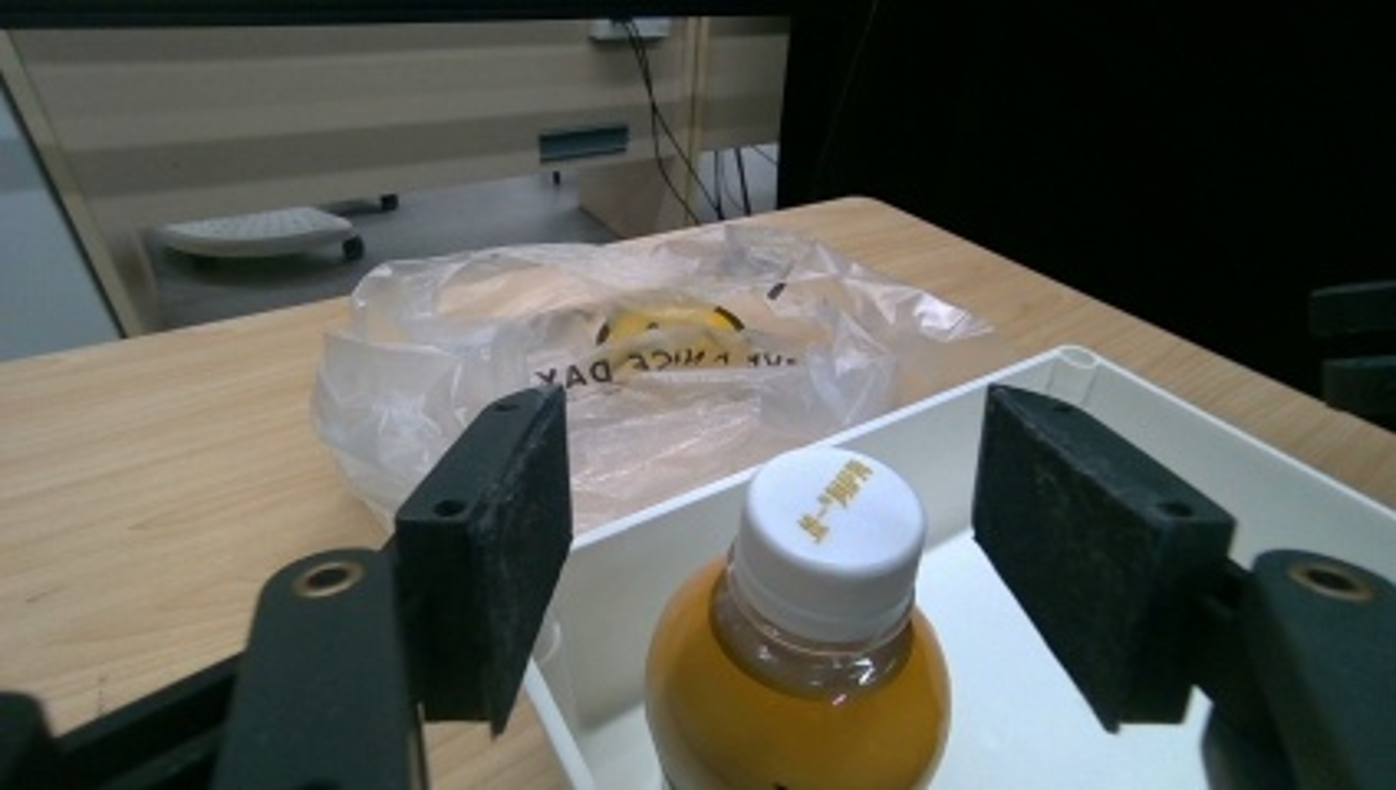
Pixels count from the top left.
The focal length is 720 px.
A gripper closing on the white cap seen at (x=831, y=534) needs an opening of about 23 millimeters.
Seen from the camera, the bottle seen at (x=798, y=679) lies at a depth of 96 millimeters.
The camera sees the white cap seen at (x=831, y=534) at a depth of 92 millimeters.
